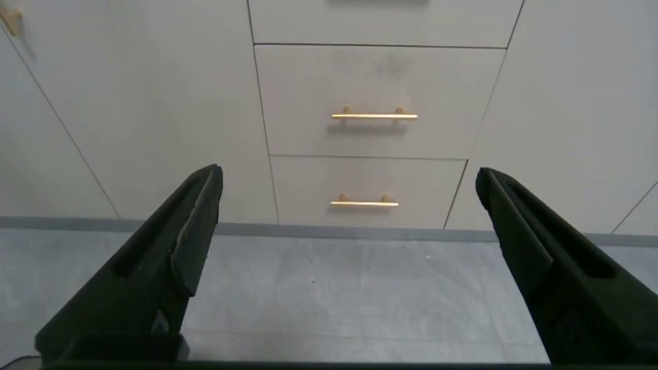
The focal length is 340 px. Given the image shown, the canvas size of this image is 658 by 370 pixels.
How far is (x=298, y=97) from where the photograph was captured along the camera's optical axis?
0.542 metres

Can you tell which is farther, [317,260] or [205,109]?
[317,260]

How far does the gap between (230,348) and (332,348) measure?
202 mm

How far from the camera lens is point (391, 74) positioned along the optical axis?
1.677 feet

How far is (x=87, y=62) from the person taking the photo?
1.691 feet

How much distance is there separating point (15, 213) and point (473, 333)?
1031 mm

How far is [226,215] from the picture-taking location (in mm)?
730

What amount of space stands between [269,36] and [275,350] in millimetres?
573

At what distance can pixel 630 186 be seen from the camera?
2.108ft

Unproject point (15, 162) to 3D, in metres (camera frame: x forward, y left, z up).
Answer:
(0.654, 0.609, 0.040)

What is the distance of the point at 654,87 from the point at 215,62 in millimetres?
672

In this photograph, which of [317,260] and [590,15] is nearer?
[590,15]

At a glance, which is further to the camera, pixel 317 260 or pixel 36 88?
pixel 317 260

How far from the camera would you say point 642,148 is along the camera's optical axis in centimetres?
58.6

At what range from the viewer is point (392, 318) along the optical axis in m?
0.699

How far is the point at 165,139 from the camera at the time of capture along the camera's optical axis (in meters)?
0.606

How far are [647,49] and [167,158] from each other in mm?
789

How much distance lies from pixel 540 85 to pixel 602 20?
105 millimetres

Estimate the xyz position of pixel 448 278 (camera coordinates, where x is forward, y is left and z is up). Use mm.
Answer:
(757, -275, -214)

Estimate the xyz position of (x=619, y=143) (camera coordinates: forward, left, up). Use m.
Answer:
(0.577, -0.508, 0.069)

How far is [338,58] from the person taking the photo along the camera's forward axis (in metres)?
0.498
